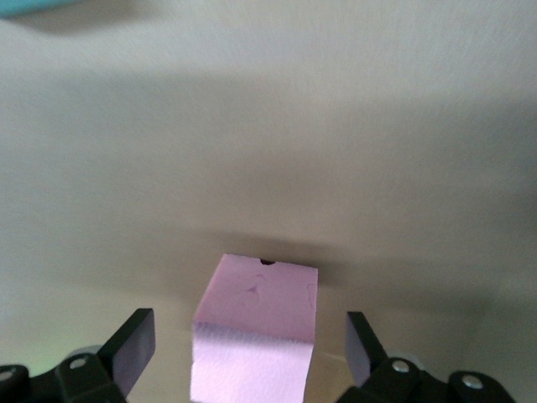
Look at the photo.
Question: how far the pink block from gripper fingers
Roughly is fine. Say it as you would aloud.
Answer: one centimetre

